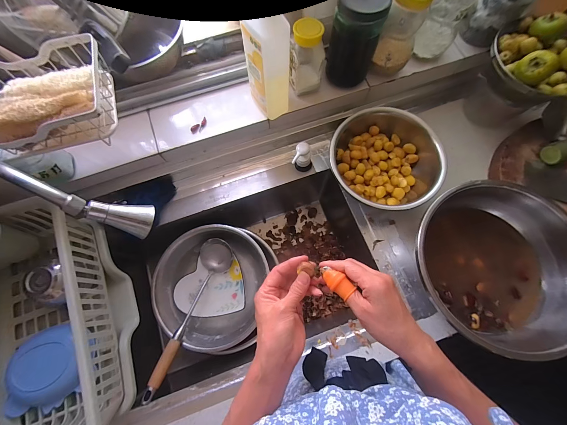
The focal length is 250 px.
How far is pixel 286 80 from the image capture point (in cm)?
48.1

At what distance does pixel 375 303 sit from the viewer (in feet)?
0.946

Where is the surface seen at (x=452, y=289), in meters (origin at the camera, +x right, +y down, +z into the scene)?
(0.347, 0.158, 0.523)

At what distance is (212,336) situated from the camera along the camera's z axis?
0.616 meters

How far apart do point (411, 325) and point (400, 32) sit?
0.571 m

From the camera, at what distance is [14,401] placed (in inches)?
18.35

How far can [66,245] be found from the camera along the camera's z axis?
43.4cm

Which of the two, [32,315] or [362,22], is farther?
[32,315]

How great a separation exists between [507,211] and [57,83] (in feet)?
2.738

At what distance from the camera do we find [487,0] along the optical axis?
1.746ft

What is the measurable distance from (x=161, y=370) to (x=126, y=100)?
582 mm

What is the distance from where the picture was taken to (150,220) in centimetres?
38.5

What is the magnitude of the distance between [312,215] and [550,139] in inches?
24.09

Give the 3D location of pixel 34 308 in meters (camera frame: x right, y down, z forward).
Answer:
(-0.526, 0.203, 0.539)

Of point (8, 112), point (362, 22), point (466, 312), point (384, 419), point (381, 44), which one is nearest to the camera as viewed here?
point (384, 419)

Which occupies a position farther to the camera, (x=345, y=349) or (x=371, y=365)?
(x=345, y=349)

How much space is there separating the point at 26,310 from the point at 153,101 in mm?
518

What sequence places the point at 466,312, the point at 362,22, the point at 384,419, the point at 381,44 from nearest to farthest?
the point at 384,419 → the point at 362,22 → the point at 466,312 → the point at 381,44

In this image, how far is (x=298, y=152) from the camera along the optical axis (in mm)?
579

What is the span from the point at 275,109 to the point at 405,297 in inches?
19.53

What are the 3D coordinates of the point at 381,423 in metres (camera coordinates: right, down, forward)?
(0.101, 0.218, 0.263)

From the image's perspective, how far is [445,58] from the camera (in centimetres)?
60.6

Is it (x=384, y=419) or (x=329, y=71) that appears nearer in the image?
(x=384, y=419)
